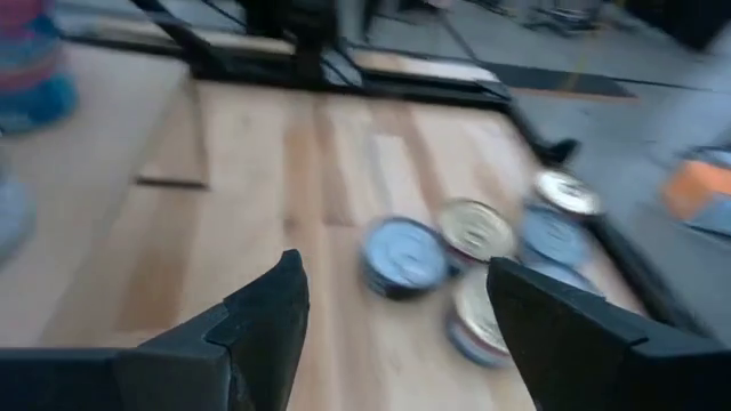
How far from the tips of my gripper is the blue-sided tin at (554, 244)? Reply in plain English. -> About 36.7 cm.
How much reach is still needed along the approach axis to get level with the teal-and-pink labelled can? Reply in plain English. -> Around 13.0 cm forward.
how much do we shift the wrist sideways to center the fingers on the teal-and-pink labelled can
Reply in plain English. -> It's 20.8 cm left.
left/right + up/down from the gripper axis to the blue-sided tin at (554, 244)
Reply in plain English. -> Move 19.7 cm right and 13.1 cm down.
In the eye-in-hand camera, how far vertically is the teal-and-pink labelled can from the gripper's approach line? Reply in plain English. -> Roughly 4.0 cm up.
